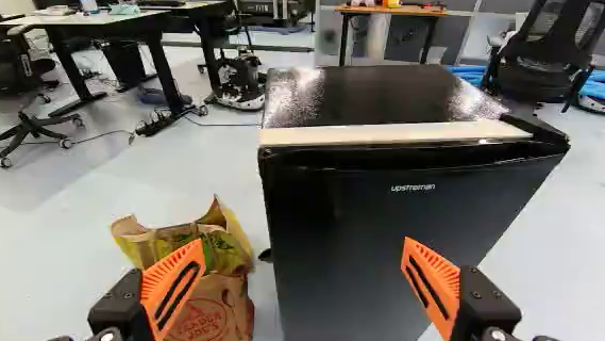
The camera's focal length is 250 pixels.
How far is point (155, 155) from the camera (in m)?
1.74
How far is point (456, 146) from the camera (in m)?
0.36
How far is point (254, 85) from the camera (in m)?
2.29
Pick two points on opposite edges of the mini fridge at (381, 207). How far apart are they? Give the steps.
True span ≈ 43.9 cm
Endpoints: (267, 211), (527, 202)
Span in pixels = √((527 - 267)² + (211 - 202)²) = 260 px
